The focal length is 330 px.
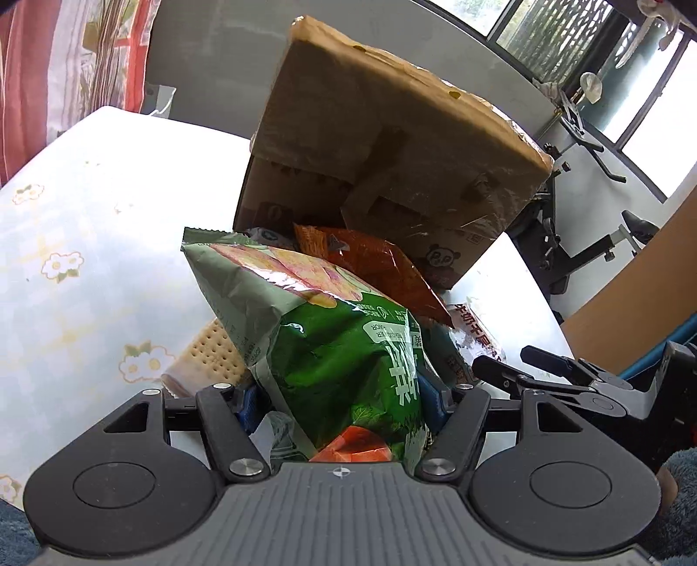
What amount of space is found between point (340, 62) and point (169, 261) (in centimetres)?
23.0

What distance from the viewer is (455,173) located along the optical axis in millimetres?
287

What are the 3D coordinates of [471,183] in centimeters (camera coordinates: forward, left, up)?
(29.7, -12.9, 11.2)

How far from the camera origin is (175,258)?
28.2 centimetres

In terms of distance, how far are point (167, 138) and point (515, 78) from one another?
5.870 ft

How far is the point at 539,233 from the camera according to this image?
1.392 m

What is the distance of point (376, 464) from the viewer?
0.204 ft

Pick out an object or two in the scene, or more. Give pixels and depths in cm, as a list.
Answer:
- cracker packet [209, 353]: 22.1 cm
- box [384, 144]: 26.3 cm
- green snack bag [331, 348]: 10.7 cm
- white flowered table [87, 218]: 25.9 cm

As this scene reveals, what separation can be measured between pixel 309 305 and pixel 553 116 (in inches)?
87.41

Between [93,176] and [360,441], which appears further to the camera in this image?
[93,176]

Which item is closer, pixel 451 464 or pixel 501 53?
pixel 451 464

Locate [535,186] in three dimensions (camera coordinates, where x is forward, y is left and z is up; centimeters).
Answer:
(30.0, -21.2, 12.0)

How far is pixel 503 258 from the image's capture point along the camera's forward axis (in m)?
0.597

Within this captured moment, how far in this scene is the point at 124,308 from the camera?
0.751 ft

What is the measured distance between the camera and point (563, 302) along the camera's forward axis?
57.42 inches

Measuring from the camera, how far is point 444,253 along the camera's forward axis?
375mm

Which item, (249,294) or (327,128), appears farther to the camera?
(327,128)

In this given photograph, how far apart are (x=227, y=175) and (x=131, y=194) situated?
5.34 inches
